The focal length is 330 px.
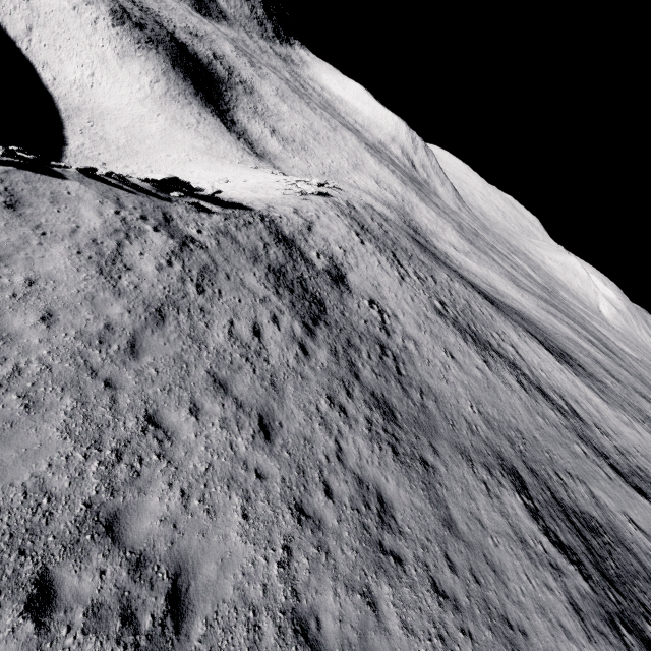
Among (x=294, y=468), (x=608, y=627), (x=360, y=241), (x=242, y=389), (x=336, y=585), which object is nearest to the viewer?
(x=336, y=585)

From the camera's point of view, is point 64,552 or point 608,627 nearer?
point 64,552

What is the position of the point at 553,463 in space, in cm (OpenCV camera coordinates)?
(1238, 747, 1764)

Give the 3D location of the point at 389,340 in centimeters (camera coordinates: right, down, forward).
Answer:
(341, 79, 1745)

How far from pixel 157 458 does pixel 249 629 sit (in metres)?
3.61

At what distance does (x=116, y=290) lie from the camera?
31.8 ft

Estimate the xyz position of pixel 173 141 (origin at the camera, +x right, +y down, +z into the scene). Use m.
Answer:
(-28.18, -34.02, 60.31)

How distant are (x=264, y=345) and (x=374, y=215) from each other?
3296 cm

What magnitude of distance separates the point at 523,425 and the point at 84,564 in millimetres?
20960

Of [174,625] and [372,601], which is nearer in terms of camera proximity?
[174,625]

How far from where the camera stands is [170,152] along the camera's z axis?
5809 centimetres

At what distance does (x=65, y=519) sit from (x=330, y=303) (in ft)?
42.2

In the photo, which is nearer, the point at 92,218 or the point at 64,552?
the point at 64,552

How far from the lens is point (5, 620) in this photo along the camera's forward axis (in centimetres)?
443

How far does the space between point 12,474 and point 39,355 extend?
267cm

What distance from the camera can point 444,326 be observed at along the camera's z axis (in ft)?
79.6

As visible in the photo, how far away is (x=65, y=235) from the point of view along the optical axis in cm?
1023

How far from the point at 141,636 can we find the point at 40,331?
655 cm

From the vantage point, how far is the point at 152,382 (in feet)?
26.9

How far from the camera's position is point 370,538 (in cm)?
837

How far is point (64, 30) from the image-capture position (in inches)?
2317

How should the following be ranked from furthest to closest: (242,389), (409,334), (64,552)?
1. (409,334)
2. (242,389)
3. (64,552)

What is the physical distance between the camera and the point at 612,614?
1098cm
